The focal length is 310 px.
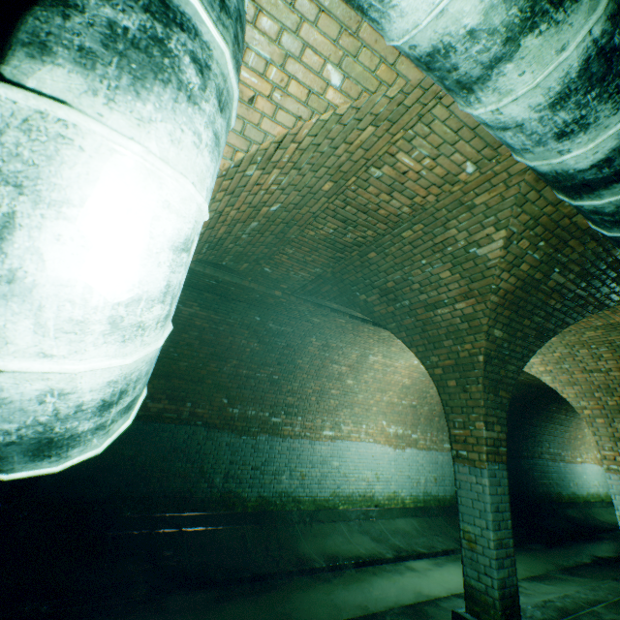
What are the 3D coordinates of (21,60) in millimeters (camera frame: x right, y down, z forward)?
(-565, -489, 608)

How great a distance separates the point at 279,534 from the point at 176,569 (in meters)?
2.29

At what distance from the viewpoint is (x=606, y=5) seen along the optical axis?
1095 millimetres

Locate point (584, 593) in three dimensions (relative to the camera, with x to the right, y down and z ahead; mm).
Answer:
(4502, 4645, 5082)

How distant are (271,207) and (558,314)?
412 centimetres

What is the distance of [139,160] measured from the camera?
0.71 meters

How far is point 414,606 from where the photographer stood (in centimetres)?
482

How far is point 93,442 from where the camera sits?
104 centimetres

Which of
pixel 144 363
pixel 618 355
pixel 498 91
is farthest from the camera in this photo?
pixel 618 355

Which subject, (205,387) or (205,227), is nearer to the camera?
(205,227)

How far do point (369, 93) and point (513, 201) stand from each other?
5.88 feet

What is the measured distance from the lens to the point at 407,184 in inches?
121

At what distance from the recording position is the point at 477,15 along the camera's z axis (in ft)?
3.47

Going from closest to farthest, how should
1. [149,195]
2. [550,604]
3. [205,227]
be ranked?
1. [149,195]
2. [205,227]
3. [550,604]

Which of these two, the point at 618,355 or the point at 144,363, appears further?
the point at 618,355

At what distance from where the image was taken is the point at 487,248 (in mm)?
3412

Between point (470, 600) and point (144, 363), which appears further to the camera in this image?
point (470, 600)

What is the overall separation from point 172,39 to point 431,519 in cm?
1157

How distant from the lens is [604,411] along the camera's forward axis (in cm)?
661

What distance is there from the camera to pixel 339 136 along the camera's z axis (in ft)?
8.13

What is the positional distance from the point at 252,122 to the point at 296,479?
7806 mm

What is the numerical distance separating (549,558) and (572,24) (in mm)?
11744

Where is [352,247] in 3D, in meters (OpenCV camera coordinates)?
(0.57, -0.84, 4.18)
